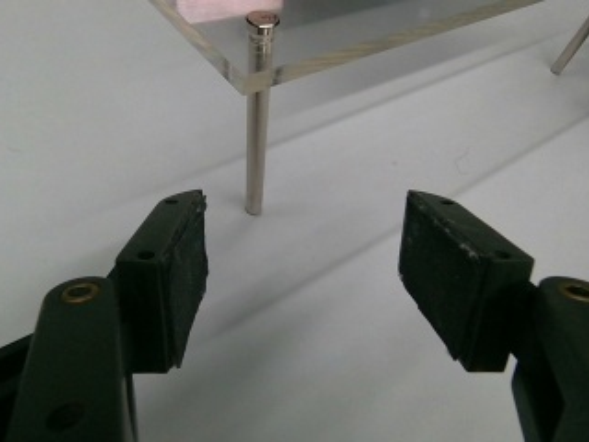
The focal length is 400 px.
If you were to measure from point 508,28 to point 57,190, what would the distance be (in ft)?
0.900

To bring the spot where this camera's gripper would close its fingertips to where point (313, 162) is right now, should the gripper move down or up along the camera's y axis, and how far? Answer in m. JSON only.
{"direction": "up", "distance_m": 0.031}

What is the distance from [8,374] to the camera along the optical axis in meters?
0.064

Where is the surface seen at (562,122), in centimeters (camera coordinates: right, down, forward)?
(14.5, -5.3, 22.1)

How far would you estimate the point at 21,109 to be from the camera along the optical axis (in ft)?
0.473

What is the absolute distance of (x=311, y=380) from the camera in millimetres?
123

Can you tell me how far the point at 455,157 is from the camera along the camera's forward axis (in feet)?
0.612

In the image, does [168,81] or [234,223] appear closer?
[234,223]

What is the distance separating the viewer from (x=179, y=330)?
0.080m

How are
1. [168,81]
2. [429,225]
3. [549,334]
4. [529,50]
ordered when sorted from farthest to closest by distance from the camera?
[529,50], [168,81], [429,225], [549,334]

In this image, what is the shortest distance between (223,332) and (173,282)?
0.171ft

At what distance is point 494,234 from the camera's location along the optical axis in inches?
3.27

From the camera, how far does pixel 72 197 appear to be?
13.2cm

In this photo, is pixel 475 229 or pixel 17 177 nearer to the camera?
pixel 475 229

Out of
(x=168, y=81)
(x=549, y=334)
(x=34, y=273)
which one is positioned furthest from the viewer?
(x=168, y=81)

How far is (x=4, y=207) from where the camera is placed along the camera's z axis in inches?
4.94

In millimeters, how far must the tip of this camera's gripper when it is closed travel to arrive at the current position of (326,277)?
30

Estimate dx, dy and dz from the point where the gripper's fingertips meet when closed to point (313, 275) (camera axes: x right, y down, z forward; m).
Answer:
(0.002, 0.011, 0.026)

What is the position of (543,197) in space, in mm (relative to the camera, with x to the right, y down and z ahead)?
(115, -11, 188)

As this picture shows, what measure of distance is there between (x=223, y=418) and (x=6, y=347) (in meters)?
0.065

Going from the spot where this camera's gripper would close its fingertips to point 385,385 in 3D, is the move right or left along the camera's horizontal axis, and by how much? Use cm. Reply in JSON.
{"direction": "right", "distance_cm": 2.4}

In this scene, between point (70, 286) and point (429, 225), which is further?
point (429, 225)

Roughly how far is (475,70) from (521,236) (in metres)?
0.105

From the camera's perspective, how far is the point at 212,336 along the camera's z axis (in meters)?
0.122

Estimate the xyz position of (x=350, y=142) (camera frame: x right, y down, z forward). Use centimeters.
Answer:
(2.4, -3.4, 17.5)

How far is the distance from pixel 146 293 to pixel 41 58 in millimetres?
139

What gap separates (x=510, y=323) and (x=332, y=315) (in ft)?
0.211
